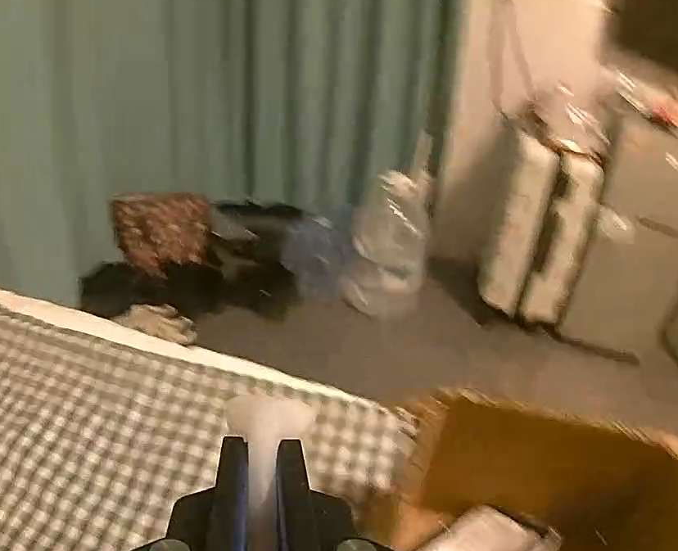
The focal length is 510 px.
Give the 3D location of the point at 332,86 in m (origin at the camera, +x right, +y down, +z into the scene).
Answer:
(-0.006, -0.738, 1.878)

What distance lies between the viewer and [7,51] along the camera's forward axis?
91.9 cm

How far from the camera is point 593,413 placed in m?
1.40

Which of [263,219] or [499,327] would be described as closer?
[499,327]

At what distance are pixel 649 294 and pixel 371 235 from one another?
0.97 meters

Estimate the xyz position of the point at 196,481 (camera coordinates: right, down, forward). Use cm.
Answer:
(-11.5, 17.0, 37.8)

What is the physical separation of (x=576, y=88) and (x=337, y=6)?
2.993 ft

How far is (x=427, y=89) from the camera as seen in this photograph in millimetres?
1798

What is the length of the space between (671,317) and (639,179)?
777 millimetres

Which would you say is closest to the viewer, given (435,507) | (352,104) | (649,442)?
(649,442)

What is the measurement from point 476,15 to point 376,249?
3.120 ft

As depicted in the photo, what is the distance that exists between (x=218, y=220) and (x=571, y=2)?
1.58 m

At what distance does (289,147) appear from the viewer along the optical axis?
2059 millimetres

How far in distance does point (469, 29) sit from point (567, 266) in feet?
2.91

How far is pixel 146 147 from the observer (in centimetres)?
169.7

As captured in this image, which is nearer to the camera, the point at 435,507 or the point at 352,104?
the point at 435,507

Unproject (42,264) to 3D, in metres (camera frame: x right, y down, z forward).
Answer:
(-0.813, -0.046, 1.227)

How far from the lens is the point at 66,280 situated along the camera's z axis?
53.14 inches

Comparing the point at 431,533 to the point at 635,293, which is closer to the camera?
the point at 431,533

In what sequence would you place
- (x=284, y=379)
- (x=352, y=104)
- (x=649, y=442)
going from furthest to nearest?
(x=352, y=104), (x=284, y=379), (x=649, y=442)

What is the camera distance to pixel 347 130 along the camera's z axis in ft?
6.46

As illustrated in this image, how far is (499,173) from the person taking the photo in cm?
182.7

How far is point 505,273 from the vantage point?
1588 mm
